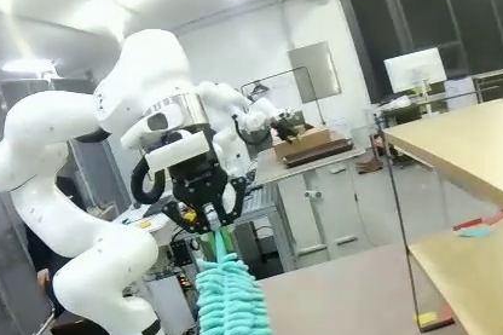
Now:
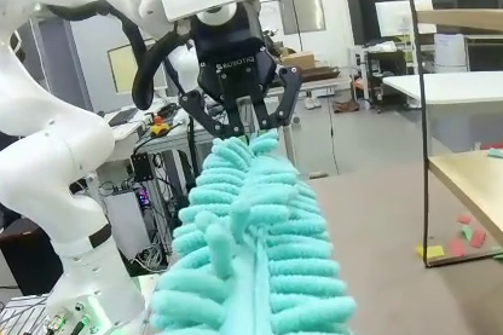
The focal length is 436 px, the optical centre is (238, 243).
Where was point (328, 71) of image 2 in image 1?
[341, 145]
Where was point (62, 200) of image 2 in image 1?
[118, 304]
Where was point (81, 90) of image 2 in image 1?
[114, 176]
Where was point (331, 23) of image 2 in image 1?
[346, 85]
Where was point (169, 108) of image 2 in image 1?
hidden
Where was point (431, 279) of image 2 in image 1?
out of view
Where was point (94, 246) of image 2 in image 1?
out of view
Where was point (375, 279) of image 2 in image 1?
out of view
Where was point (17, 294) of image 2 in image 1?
out of view
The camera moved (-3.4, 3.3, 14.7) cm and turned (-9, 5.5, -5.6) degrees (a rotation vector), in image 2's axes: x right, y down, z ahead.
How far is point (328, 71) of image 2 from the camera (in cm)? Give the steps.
Same point in image 1: (341, 145)
Lens distortion: too large to triangulate
Estimated depth ≈ 203.4 cm
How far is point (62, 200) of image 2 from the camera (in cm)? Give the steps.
Same point in image 1: (118, 304)
Lens distortion: too large to triangulate
Estimated depth ≈ 69.0 cm
